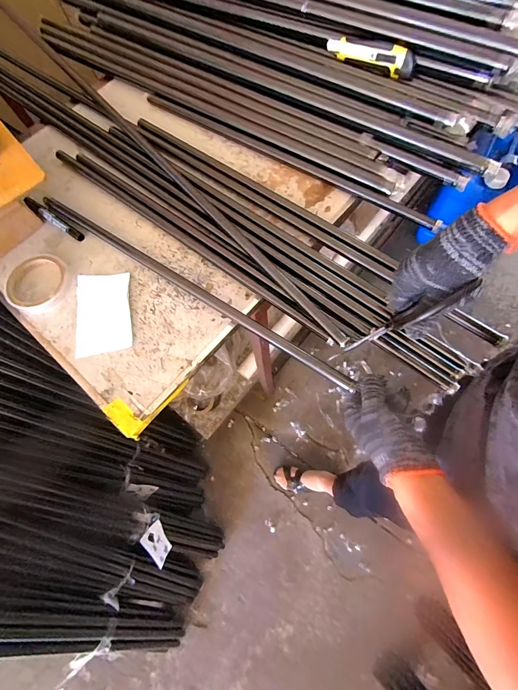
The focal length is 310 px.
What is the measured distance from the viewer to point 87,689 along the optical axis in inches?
37.74

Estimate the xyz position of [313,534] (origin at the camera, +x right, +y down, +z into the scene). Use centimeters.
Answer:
(19.0, 65.7, 106.9)

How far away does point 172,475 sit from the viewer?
101.3 centimetres

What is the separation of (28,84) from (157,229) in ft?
1.52

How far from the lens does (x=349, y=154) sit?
52.5cm

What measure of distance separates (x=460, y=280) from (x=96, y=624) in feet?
3.16

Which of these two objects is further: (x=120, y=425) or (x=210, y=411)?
(x=210, y=411)

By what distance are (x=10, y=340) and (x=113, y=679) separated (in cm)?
108.9

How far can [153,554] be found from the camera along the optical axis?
2.595ft

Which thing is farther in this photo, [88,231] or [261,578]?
[261,578]

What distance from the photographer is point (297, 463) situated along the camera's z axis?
1.15 meters

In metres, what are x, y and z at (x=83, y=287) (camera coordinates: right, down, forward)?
(-0.266, -0.088, 0.468)

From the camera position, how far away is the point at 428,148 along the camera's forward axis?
1.630ft

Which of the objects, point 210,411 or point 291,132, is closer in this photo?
point 291,132

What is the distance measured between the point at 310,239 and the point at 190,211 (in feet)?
0.66

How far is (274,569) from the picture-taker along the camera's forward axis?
1.03m

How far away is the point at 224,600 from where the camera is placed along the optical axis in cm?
101.4

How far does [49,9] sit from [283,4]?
147.2 centimetres

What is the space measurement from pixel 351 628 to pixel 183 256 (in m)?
1.22

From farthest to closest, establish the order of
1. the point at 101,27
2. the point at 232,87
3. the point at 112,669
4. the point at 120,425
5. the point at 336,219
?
the point at 112,669, the point at 101,27, the point at 232,87, the point at 336,219, the point at 120,425

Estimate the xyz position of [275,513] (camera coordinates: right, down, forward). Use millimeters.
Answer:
(59, 598, 1092)

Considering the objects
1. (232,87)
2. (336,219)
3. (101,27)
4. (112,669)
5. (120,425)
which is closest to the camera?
(120,425)

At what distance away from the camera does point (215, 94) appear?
1.927 ft
